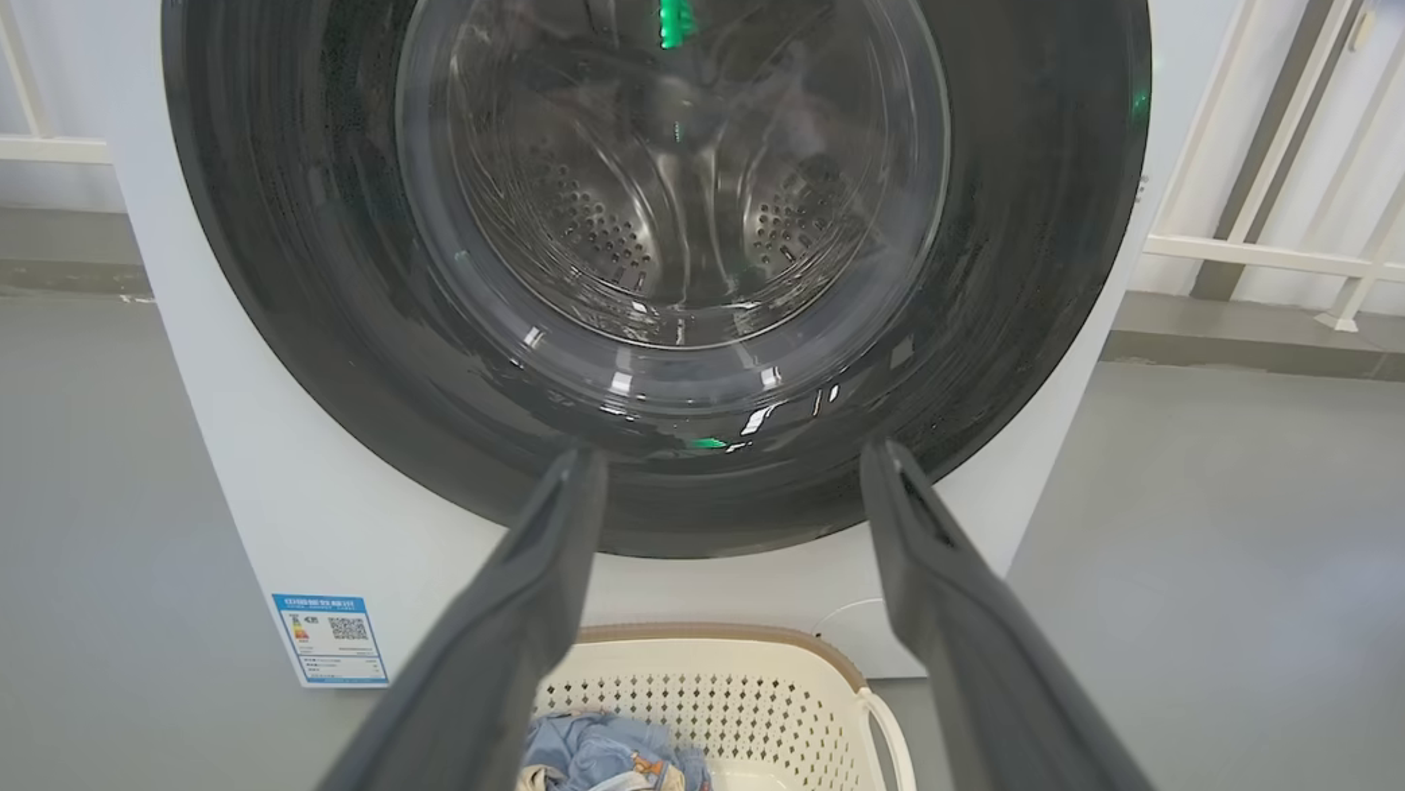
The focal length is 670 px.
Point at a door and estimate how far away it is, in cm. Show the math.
Pixel: (297, 214)
Edges: (200, 218), (1128, 218)
Apparent size = 1128 - 200 = 928 px
Real size: about 44.2 cm
Depth = focal length * real size / apparent size = 670 * 44.2 / 928 = 31.9 cm
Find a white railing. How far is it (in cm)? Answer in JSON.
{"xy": [1307, 255], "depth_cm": 119.3}
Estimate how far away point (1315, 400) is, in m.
1.127
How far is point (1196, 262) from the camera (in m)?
1.292
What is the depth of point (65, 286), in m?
1.008
